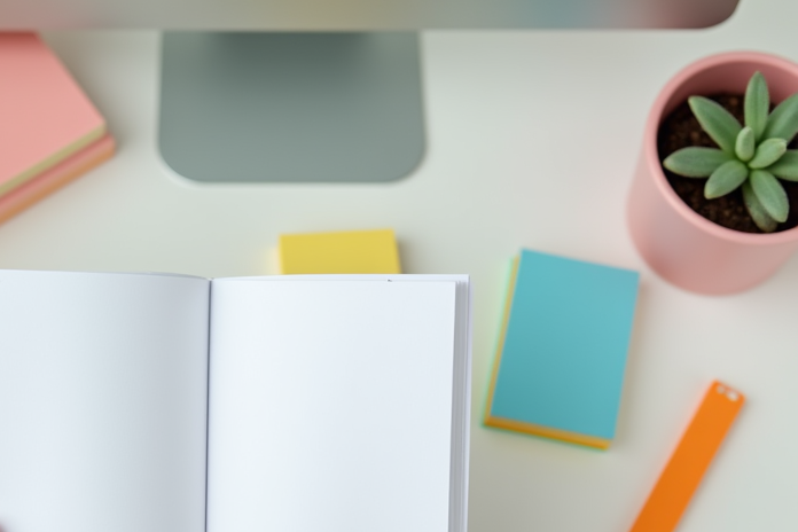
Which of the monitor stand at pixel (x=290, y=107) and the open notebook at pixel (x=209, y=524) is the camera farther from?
the monitor stand
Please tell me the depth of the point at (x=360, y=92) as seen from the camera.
approx. 72.1 centimetres
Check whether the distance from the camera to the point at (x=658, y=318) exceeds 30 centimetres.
yes
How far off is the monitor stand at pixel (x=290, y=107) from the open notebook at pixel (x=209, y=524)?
approx. 23.7 centimetres
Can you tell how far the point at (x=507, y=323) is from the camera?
approx. 68.0 centimetres
